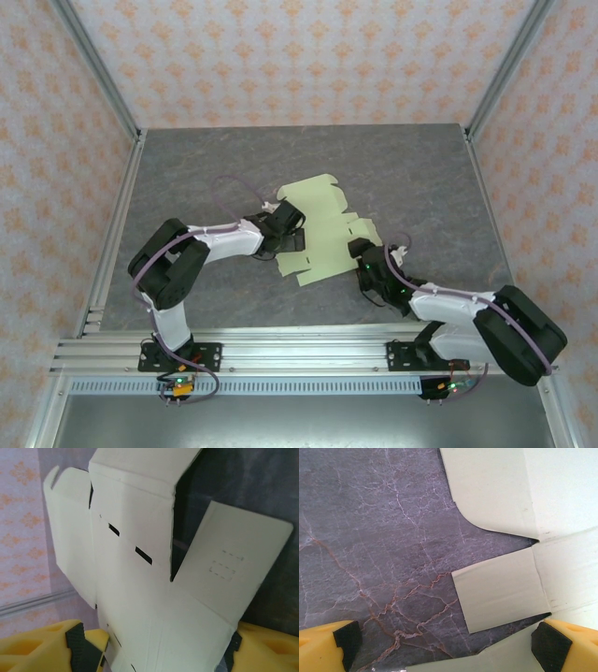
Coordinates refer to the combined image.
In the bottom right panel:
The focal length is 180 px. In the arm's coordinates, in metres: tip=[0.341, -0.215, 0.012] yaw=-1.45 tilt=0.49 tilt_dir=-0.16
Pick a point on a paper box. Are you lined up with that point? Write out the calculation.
Paper box: at (500, 592)
Spot straight below the gripper: (447, 626)
Error right in the picture ≈ 0.028 m
Error up in the picture ≈ 0.017 m
Picture right, in the arm's axes = (cos(yaw), sin(yaw)) = (cos(-1.45), sin(-1.45)) = (0.121, -0.993)
Picture up, in the arm's axes = (-sin(yaw), cos(yaw)) = (0.993, 0.121)
Move = error right × picture right + error up × picture up = 0.028 × (0.121, -0.993) + 0.017 × (0.993, 0.121) = (0.020, -0.026) m
Target = tip + move = (0.341, -0.215) + (0.020, -0.026) = (0.361, -0.241) m
Distance to move = √(0.020² + (-0.026)²) = 0.033 m
Lined up (within 0.02 m)? 0.033 ≥ 0.02, so no
